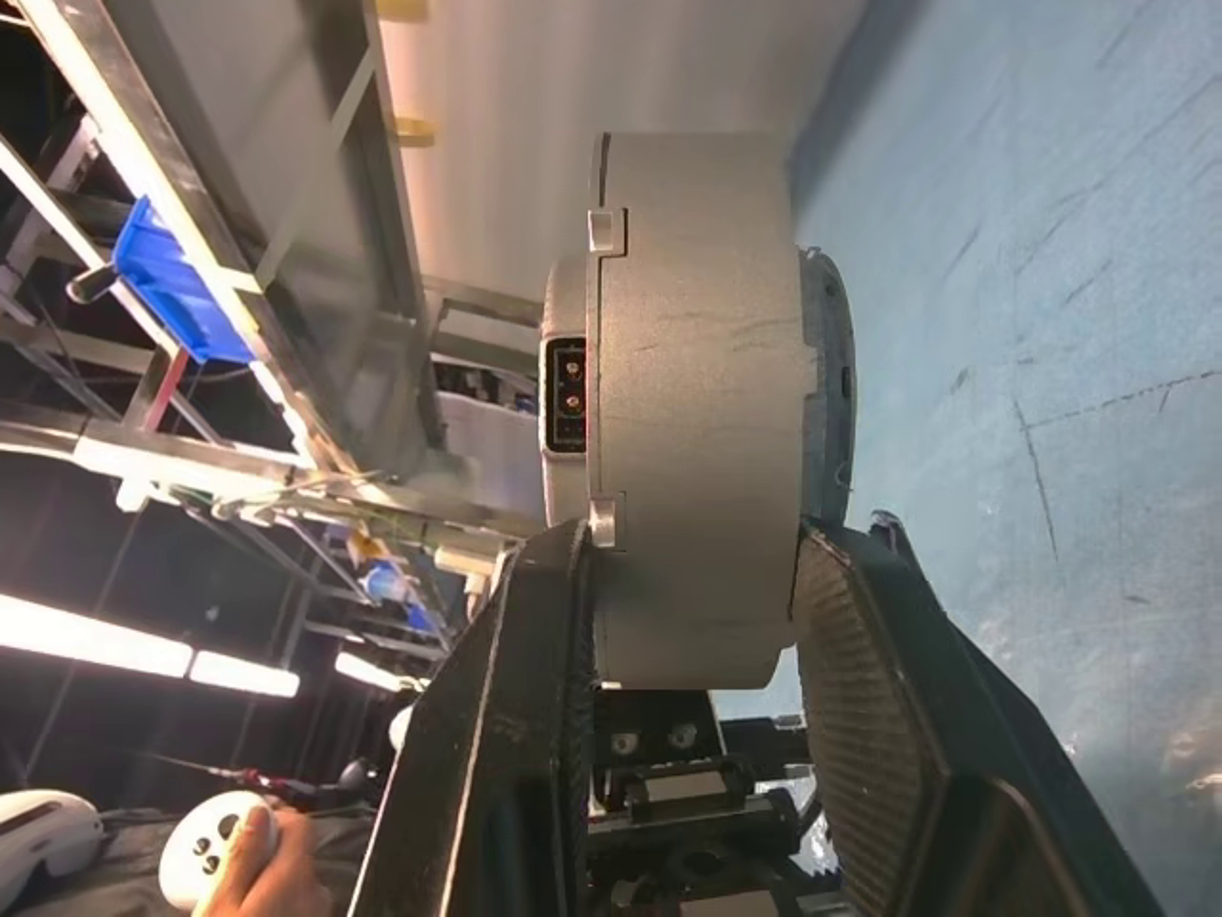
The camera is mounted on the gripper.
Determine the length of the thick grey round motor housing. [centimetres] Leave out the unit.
7.9
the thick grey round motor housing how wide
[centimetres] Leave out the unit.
4.2
